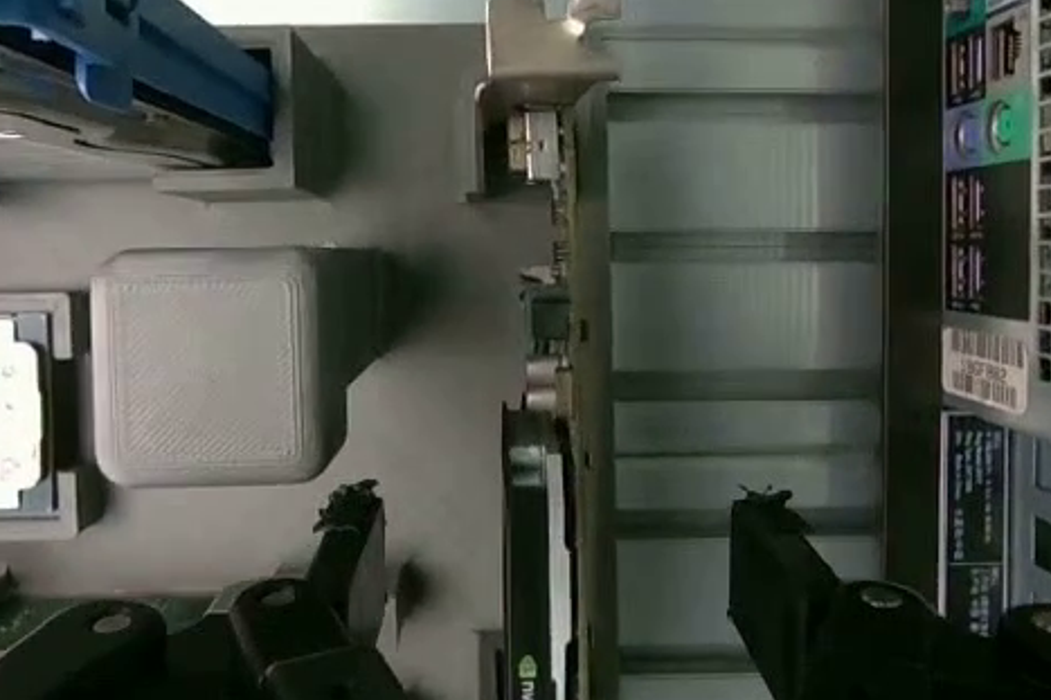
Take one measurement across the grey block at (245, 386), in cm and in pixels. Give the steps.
Physical span ≈ 2.9 cm
Endpoints: (245, 248), (245, 485)
Span in the image = 485 - 248 = 237 px
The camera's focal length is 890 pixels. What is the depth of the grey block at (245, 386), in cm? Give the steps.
Distance = focal length * physical span / span in the image = 890 * 2.9 / 237 = 10.9 cm
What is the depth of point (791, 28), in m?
0.251
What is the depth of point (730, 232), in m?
0.252
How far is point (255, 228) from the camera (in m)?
0.246
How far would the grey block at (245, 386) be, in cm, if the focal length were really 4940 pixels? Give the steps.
Distance = focal length * physical span / span in the image = 4940 * 2.9 / 237 = 60.4 cm
